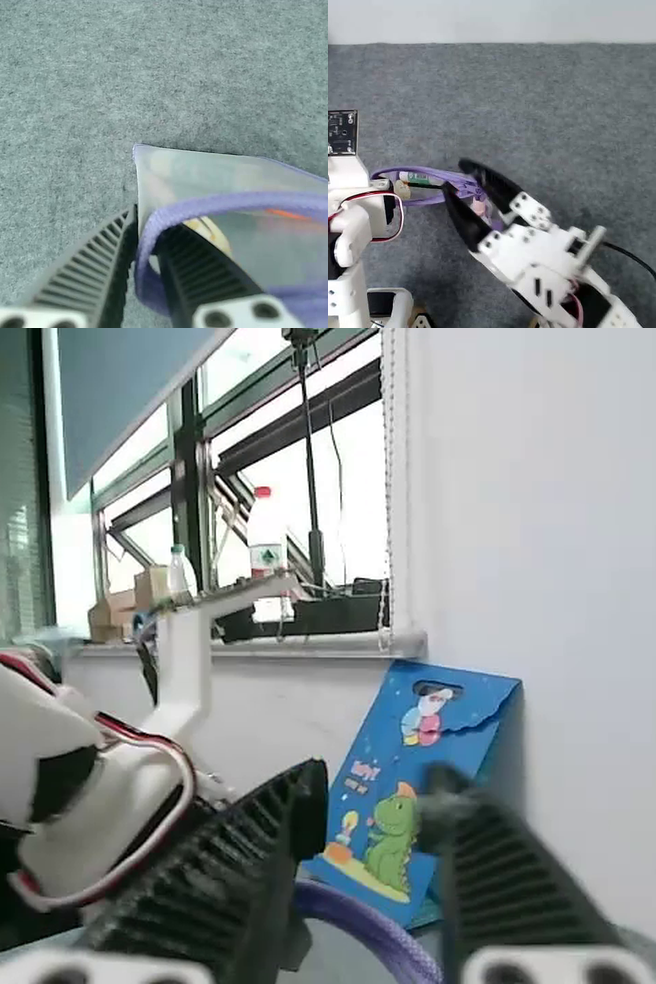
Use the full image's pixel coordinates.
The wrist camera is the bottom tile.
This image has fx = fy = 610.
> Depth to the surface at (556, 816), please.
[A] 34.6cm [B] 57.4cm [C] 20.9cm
[B]
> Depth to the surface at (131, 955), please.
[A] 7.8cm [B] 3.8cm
[A]
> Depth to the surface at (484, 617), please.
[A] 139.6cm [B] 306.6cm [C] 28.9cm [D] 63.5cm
[D]
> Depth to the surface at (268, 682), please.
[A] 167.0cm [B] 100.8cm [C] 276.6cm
[B]
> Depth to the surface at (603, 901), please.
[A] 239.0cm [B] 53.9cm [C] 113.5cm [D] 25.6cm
[B]
